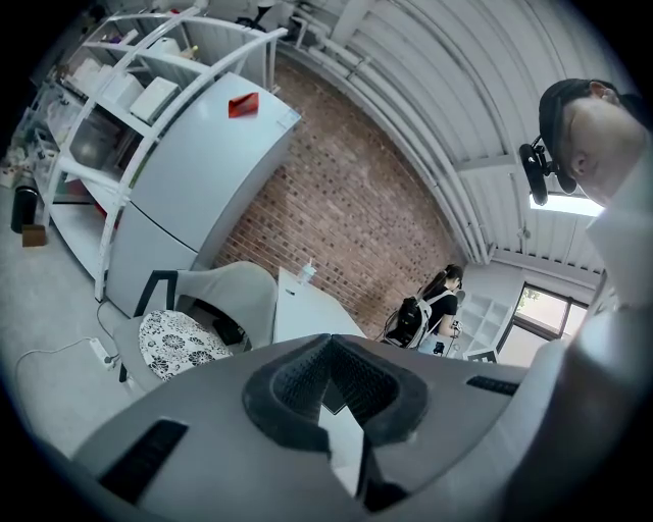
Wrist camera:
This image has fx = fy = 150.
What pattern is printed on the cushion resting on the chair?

A dark floral pattern

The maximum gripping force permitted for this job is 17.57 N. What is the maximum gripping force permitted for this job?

The maximum permitted gripping force is 17.57 N.

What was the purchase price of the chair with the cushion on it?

The price of the chair cannot be determined from the photo.

In this image, is the tall white refrigerator located at <194, 173> over 0.9 m away from the camera?

nope

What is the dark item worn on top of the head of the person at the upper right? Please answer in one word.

Cap

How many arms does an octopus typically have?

Eight arms

